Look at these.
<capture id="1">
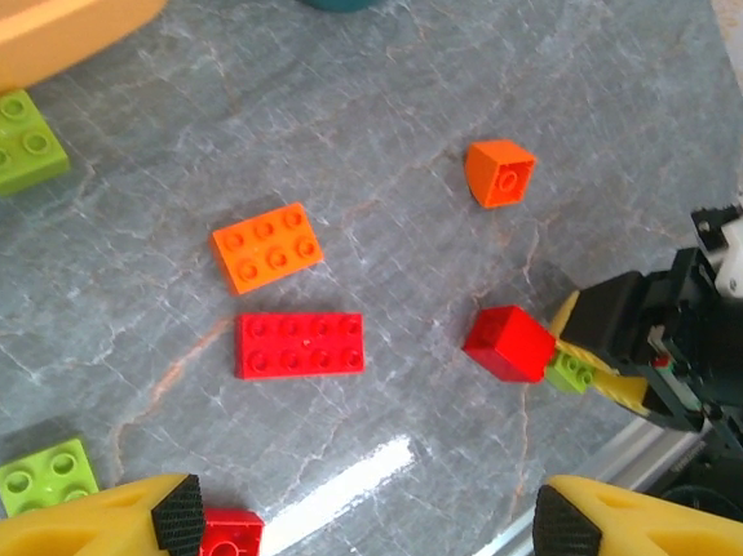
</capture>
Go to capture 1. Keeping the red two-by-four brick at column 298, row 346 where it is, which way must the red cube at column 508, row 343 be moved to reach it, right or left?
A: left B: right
A: left
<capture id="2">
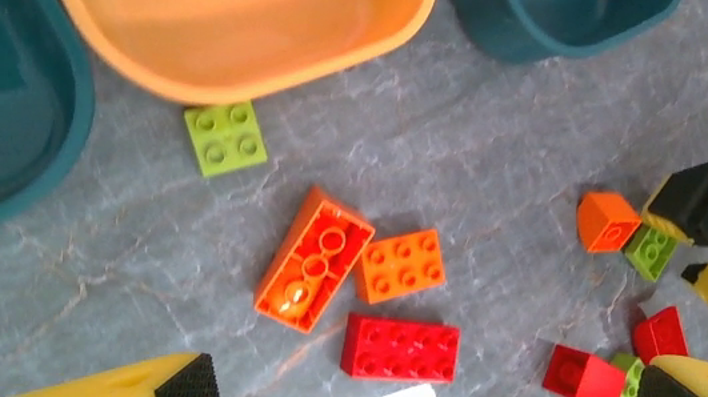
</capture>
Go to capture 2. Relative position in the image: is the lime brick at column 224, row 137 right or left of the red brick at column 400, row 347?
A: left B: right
A: left
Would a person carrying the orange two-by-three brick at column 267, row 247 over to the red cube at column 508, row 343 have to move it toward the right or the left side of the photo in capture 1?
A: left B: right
B: right
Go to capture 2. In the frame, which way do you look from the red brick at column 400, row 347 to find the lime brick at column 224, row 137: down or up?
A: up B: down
A: up
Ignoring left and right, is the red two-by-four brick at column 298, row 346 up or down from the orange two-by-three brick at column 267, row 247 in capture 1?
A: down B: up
A: down
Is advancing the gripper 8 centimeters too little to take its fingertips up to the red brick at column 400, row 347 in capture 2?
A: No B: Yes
B: Yes
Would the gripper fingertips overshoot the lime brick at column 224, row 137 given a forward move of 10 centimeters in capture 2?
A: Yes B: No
B: No
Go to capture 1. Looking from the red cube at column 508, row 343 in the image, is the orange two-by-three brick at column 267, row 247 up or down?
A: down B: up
B: up
